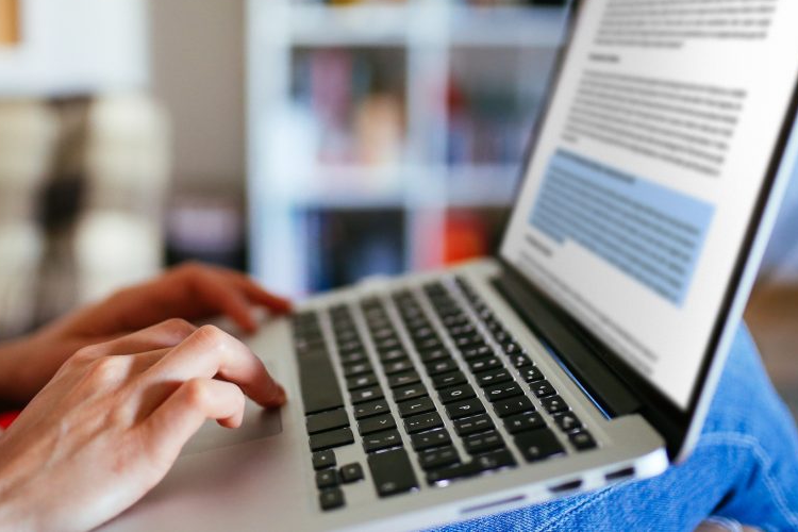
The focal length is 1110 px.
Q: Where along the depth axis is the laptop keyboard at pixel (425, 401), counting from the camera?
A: 45.3cm.
